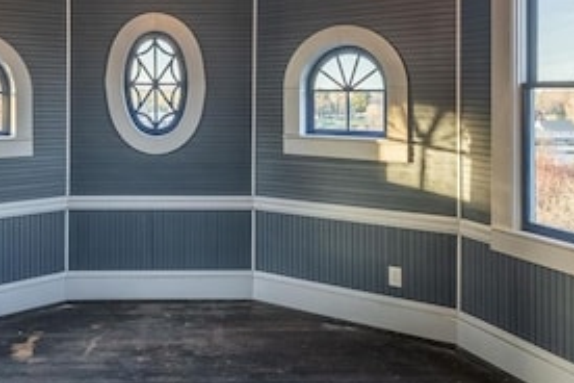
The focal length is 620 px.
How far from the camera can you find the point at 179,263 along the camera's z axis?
4881 mm

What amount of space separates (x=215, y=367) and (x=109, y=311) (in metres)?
1.16

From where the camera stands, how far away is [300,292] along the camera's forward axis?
16.0 ft

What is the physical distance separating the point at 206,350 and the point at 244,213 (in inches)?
48.6

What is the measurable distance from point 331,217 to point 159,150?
1355 millimetres

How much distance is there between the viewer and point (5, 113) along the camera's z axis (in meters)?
4.16

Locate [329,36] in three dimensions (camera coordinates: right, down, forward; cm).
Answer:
(29, -110, 444)

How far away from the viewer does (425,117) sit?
168 inches

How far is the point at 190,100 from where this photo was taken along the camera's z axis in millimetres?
4679

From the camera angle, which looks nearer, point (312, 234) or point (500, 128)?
point (500, 128)

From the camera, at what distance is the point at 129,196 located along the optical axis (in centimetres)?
471

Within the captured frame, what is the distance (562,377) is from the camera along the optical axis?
3.72m

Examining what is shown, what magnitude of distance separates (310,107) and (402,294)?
1414 mm

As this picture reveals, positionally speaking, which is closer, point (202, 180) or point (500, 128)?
point (500, 128)

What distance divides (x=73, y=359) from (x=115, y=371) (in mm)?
314

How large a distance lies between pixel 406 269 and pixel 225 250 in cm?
132

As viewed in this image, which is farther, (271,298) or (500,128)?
(271,298)

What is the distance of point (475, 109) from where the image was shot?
403 centimetres

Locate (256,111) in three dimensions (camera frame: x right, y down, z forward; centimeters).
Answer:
(-24, -62, 479)

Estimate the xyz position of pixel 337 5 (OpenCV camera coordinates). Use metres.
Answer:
(0.34, -1.31, 4.41)

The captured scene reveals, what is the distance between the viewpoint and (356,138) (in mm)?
4510
